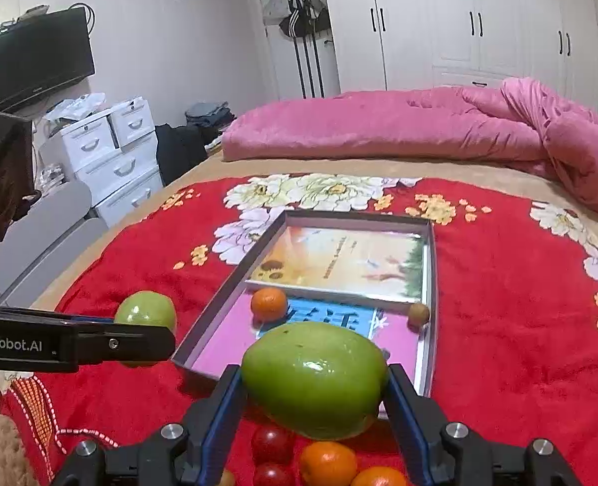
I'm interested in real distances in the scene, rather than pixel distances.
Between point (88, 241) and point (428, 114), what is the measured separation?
1368mm

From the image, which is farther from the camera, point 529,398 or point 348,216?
point 348,216

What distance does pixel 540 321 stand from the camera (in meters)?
0.246

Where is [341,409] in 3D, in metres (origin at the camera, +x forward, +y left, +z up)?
(0.083, -0.013, -0.050)

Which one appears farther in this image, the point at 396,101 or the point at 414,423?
the point at 396,101

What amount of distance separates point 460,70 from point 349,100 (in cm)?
188.1

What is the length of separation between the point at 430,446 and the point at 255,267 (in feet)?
1.143

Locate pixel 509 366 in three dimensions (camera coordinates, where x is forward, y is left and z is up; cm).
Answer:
(22.0, -19.7, -10.7)

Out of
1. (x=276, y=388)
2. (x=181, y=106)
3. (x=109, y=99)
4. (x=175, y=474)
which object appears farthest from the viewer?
(x=181, y=106)

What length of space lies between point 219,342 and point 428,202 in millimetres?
393

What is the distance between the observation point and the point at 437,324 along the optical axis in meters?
0.245

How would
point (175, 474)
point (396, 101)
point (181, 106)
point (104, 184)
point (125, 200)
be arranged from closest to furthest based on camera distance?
point (175, 474) → point (396, 101) → point (104, 184) → point (125, 200) → point (181, 106)

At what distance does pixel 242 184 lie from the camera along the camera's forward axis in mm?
652

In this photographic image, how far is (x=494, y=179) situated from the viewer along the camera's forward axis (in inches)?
22.83

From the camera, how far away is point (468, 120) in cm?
68.0

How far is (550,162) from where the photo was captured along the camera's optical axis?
579 mm

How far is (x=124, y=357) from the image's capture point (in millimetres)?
126

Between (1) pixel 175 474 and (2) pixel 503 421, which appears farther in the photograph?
(2) pixel 503 421

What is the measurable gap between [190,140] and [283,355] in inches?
72.14

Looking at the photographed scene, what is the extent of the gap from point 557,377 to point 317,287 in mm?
279

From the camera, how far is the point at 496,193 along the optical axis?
1.588 ft

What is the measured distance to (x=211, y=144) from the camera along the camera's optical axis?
1867 mm

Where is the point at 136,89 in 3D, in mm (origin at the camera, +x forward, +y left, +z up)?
(1753, 1130, 1117)
